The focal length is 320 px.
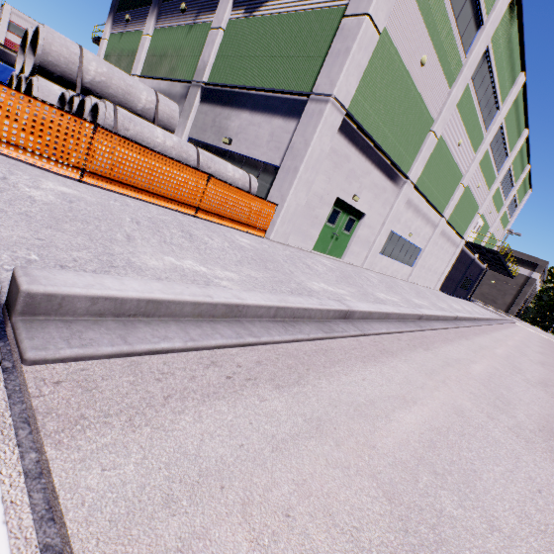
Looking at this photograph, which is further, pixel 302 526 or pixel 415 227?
pixel 415 227

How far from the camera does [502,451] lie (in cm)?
339

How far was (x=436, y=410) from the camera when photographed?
367 centimetres

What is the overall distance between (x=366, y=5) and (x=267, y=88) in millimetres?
4028

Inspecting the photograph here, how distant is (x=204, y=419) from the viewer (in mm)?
1931

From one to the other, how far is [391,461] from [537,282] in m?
79.8

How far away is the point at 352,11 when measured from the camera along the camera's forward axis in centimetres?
1015

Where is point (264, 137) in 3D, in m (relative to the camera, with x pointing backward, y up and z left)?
(-12.30, 5.46, 0.50)

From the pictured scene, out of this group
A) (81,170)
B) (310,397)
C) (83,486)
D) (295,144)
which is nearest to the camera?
(83,486)

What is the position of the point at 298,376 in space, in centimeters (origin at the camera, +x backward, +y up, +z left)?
(-298, -93, -19)

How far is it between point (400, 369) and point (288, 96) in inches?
429

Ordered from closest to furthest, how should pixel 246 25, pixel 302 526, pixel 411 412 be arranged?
pixel 302 526
pixel 411 412
pixel 246 25

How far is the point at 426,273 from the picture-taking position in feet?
87.6

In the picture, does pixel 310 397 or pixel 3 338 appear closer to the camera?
pixel 3 338

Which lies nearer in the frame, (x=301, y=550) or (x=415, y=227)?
(x=301, y=550)

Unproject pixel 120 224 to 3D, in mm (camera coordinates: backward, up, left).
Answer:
(-5416, 922, 2752)

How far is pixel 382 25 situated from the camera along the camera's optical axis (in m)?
10.4

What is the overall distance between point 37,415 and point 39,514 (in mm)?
405

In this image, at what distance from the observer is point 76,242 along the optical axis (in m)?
4.22

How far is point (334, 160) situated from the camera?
12121 mm

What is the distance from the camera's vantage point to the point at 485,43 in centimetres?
1558

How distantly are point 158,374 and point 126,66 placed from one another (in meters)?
26.5

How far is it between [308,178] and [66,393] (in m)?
10.6
